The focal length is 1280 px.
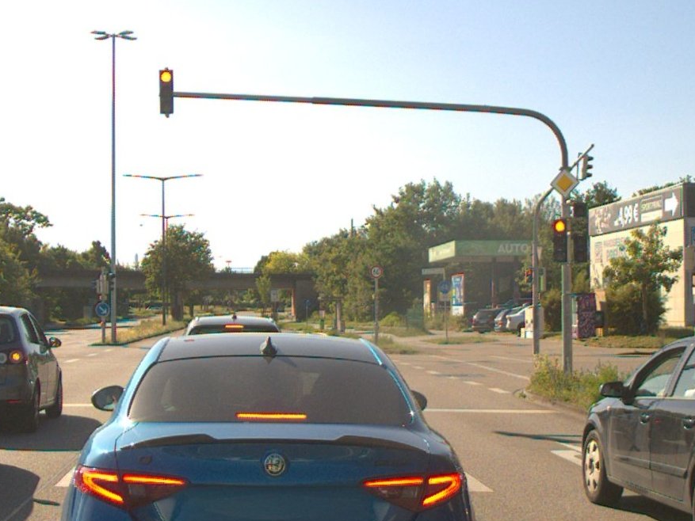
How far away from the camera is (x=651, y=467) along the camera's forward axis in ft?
32.2

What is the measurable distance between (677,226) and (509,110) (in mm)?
34203

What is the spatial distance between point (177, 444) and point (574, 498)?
22.4ft

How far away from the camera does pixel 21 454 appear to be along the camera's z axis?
44.7 feet

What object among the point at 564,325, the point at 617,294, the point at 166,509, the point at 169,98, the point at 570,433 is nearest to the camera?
the point at 166,509

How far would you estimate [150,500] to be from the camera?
4820 mm

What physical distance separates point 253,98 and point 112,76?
125 feet

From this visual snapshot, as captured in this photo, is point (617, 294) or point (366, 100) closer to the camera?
point (366, 100)

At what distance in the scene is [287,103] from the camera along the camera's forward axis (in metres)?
25.2

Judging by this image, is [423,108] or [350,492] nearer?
[350,492]

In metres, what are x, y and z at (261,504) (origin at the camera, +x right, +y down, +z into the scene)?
(-0.33, 0.89, 4.83)

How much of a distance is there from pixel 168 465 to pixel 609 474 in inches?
259

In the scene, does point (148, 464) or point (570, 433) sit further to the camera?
point (570, 433)

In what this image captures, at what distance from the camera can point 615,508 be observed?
10.7 m

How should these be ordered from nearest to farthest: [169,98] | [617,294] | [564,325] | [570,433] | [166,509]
[166,509] → [570,433] → [169,98] → [617,294] → [564,325]

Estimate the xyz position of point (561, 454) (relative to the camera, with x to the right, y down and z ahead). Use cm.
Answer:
(248, 215, 1497)

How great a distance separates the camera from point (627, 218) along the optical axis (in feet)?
213

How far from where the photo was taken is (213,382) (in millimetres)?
5567

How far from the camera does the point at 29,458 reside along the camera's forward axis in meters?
13.2

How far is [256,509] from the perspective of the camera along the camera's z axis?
4967mm

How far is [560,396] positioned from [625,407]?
12.6 meters

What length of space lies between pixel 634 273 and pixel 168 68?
33.3m

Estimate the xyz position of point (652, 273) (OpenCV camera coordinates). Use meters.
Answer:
(12.81, 0.53, 54.72)
